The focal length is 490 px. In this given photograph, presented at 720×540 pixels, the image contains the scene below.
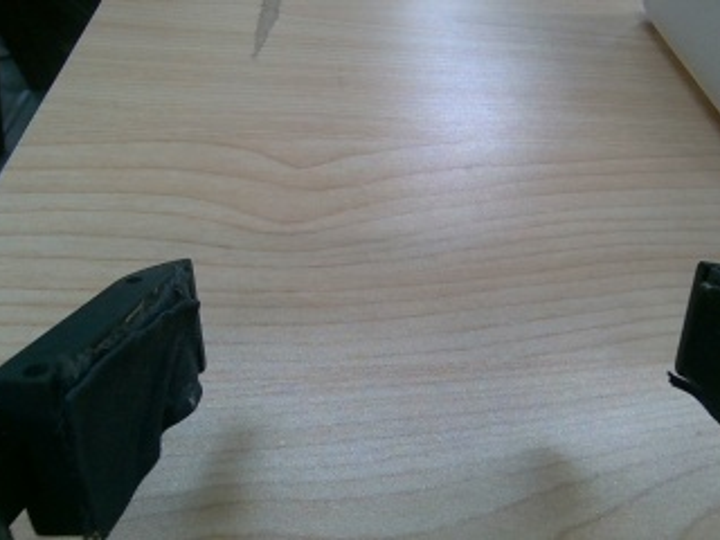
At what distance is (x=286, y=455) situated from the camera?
0.11 meters

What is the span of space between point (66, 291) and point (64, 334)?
78 millimetres

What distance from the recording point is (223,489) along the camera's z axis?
10.4 cm

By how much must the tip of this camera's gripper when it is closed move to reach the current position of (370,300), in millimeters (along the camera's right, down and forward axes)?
(-14, 1, 21)

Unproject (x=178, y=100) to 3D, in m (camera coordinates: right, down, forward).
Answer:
(-0.066, -0.062, 0.183)

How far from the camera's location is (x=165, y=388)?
0.250ft

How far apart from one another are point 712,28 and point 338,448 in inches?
8.59

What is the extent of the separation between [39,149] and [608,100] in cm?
21.4

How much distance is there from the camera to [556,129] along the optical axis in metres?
0.18

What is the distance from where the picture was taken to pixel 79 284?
0.437 ft

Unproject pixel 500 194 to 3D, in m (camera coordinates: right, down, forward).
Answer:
(0.047, -0.025, 0.162)

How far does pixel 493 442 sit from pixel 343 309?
50 mm

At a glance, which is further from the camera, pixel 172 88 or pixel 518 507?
pixel 172 88

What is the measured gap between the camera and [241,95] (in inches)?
7.36

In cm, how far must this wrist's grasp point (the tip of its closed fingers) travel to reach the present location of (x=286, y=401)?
4.1

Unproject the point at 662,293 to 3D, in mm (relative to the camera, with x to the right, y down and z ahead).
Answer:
(90, 7, 140)

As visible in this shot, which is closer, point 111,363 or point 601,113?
point 111,363

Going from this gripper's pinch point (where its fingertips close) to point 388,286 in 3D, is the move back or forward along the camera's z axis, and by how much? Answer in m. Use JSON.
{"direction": "forward", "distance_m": 0.024}

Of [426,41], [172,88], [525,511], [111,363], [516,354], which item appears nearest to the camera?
[111,363]

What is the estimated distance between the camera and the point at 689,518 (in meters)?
0.10

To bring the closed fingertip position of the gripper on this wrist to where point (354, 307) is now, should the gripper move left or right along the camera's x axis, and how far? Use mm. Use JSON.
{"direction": "left", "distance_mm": 18}

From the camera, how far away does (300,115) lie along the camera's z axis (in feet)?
0.59

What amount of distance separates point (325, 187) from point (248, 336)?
0.188 feet

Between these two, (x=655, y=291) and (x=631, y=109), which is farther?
(x=631, y=109)

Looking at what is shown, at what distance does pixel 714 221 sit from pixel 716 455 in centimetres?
8.5

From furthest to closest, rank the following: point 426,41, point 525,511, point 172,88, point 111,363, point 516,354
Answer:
point 426,41, point 172,88, point 516,354, point 525,511, point 111,363

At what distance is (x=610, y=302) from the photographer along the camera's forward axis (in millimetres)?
137
